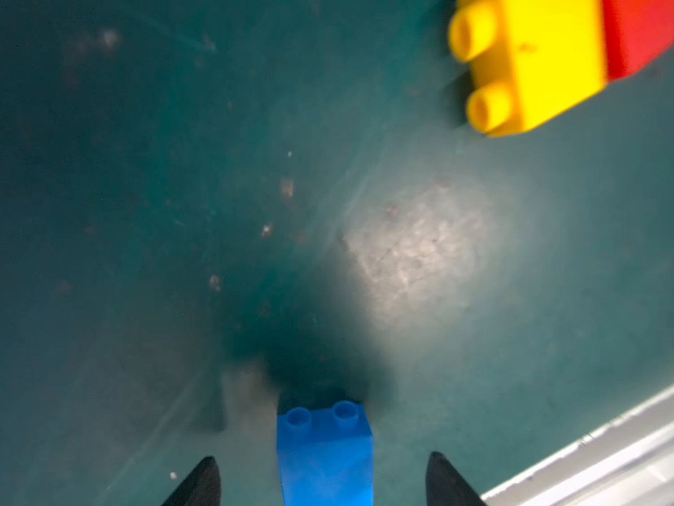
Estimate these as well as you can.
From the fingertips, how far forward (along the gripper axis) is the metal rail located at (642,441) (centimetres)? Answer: About 3.2cm, forward only.
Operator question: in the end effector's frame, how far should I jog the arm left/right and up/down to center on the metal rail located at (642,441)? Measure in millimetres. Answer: It's 152mm to the right and 38mm down in the gripper's frame.
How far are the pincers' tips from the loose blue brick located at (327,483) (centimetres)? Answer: approx 1.1cm
